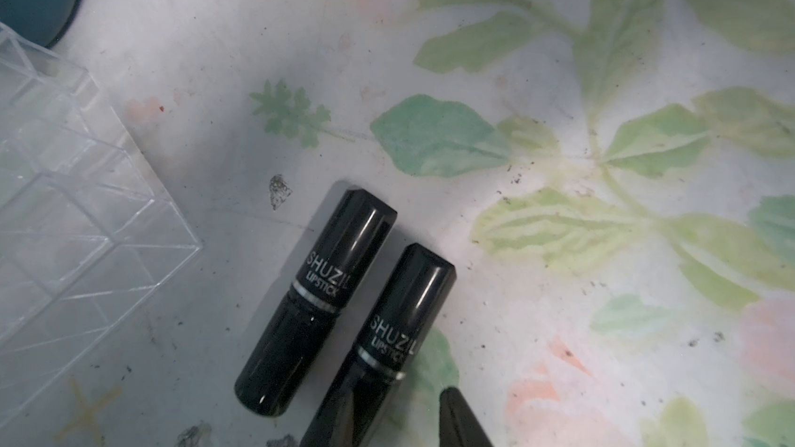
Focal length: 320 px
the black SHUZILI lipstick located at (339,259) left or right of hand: left
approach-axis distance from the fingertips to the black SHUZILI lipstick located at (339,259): 26 mm
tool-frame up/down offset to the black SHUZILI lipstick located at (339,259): up: 27 mm
